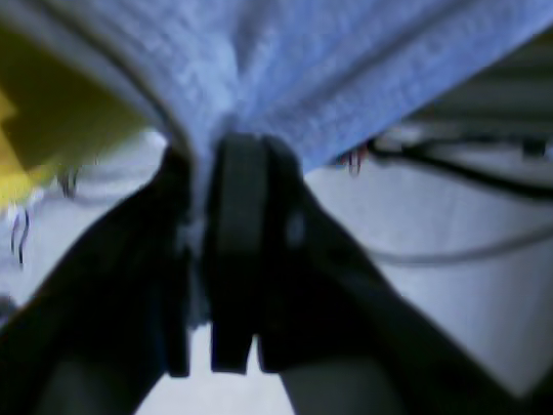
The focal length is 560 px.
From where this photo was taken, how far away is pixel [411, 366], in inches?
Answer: 2.6 in
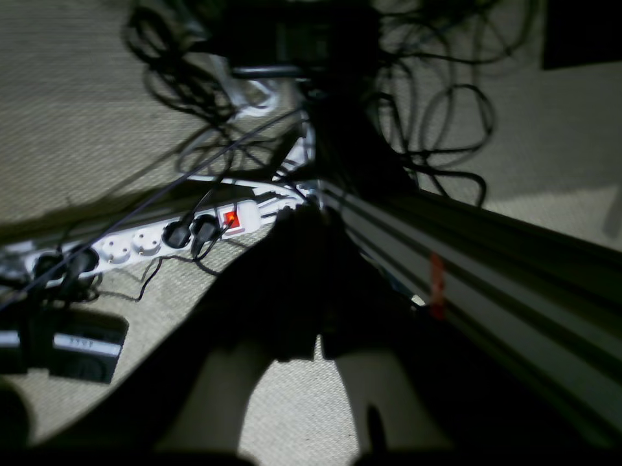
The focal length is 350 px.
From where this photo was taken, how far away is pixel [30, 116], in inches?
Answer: 15.7 in
